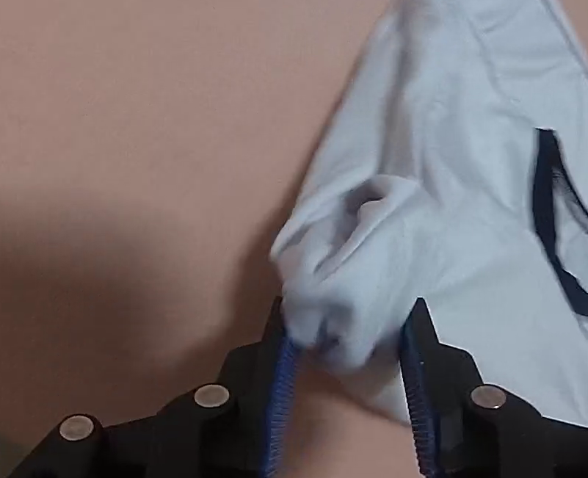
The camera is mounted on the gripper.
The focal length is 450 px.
Q: Give me the depth of the surface at x=333, y=94. Measure in mm. Digits only.
A: 156
Q: Give me the depth of the surface at x=442, y=183. Measure in mm. Digits only.
A: 164
Q: Give me the depth of the surface at x=413, y=353. Measure in mm. Digits only.
A: 97
Q: Give me the depth of the surface at x=537, y=326. Measure in mm. Digits only.
A: 204
Q: Give me the depth of the surface at x=394, y=68. Measure in mm. Digits only.
A: 165
Q: Give me the depth of the surface at x=496, y=374. Measure in mm. Digits only.
A: 185
Q: I'd like to know the distance between the surface at x=540, y=194 and the surface at x=413, y=353. Measure in mm. Digits only.
A: 158
